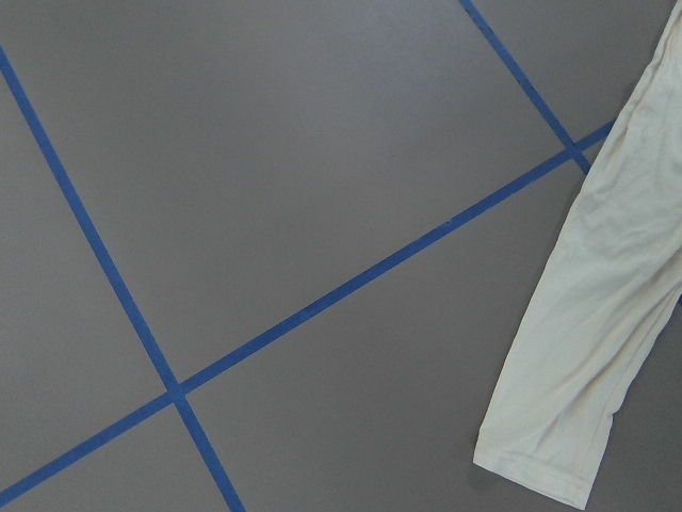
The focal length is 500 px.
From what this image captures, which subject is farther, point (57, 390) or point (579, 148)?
point (579, 148)

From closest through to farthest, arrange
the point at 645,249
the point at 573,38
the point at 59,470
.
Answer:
the point at 59,470 → the point at 645,249 → the point at 573,38

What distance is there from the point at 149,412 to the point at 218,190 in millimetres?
189

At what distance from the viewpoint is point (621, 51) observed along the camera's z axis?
0.468m

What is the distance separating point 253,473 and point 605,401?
0.285 m

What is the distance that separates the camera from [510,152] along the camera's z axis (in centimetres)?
44.3

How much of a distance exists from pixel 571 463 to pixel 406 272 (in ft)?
0.647

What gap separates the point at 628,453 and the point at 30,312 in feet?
1.625

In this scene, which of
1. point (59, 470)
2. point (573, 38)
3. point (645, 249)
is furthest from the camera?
point (573, 38)

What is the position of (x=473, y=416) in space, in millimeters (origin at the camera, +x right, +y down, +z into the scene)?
(106, 126, 397)

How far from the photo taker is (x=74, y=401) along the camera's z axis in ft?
1.280

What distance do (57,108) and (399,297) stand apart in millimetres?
344

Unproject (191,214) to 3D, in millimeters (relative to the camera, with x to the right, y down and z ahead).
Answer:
(-128, -37, 423)

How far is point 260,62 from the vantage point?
0.453 meters

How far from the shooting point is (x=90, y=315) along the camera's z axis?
40.4cm

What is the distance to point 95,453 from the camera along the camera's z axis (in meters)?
0.383

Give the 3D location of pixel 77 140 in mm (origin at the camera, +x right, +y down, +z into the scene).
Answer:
(-231, -104, 433)

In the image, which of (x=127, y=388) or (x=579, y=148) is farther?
(x=579, y=148)

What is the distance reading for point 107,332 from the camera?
40.1 cm

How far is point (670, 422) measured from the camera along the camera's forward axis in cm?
39.9

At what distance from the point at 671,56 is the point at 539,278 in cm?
25.8

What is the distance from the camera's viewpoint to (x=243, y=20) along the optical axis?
0.461 m
